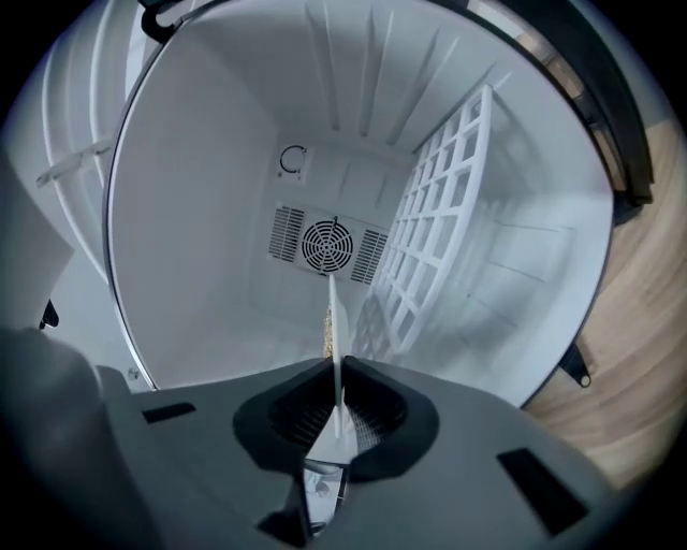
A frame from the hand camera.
Q: How far does the surface at x=290, y=135 lie from the point of view of this shot?
A) 96 cm B) 44 cm C) 20 cm D) 210 cm
A: C
Q: Give me the depth of the surface at x=340, y=249.
A) 46 cm B) 14 cm C) 25 cm D) 84 cm
A: C
Q: Which one is farther, camera-wise: the surface at x=213, y=219 or the surface at x=271, y=185?
A) the surface at x=213, y=219 B) the surface at x=271, y=185
A: B
Q: Estimate how far from the lens the surface at x=467, y=348 is.
A) 21 cm B) 40 cm
A: A
Q: Depth of the surface at x=220, y=265 from the viewer?
A) 20 cm B) 7 cm C) 4 cm D) 12 cm
A: A
Q: Depth estimate for the surface at x=232, y=335, please.
A) 86 cm B) 23 cm C) 44 cm D) 166 cm
A: B
Q: How far from the surface at x=213, y=219 is the surface at x=340, y=249?
A) 85 cm B) 18 cm C) 39 cm
A: B
